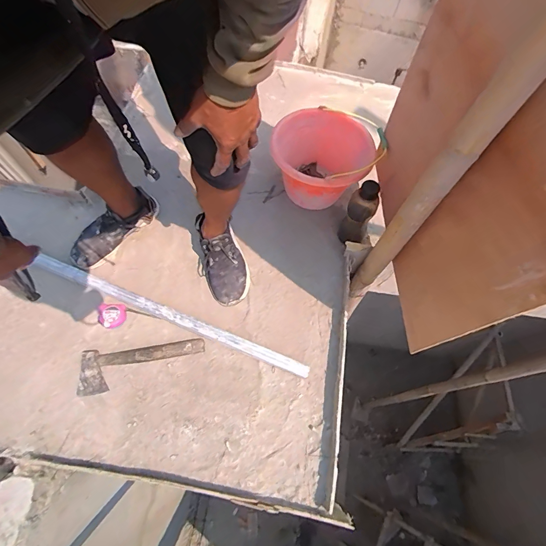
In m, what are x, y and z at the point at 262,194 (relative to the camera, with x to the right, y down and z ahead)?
(-0.032, -0.252, 1.143)

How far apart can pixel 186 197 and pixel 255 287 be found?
15.30 inches

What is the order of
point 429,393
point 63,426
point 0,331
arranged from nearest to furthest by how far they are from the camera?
point 63,426 → point 0,331 → point 429,393

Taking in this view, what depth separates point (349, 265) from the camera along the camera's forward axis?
1.036 metres

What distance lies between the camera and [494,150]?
1.890ft

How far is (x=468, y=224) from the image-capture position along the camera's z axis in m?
0.659

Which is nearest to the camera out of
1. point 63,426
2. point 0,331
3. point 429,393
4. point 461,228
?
point 461,228

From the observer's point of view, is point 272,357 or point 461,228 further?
point 272,357

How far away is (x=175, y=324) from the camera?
0.965m

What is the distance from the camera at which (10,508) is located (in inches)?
32.42

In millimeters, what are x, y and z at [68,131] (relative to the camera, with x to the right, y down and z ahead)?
(-396, -274, 689)

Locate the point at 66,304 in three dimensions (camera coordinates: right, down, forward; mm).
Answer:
(-559, 85, 966)

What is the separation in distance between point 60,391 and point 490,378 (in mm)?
2058

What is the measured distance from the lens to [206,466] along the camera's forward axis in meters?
0.837

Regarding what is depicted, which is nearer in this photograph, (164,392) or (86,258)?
(164,392)

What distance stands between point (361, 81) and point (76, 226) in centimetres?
115.8

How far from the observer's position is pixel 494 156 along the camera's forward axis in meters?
0.577

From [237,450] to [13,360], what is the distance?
0.636m

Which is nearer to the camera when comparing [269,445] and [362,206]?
[269,445]

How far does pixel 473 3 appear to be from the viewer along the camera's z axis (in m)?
0.612

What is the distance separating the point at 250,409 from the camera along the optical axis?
0.898 meters

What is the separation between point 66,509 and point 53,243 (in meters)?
0.738

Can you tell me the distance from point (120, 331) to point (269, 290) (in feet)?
1.405
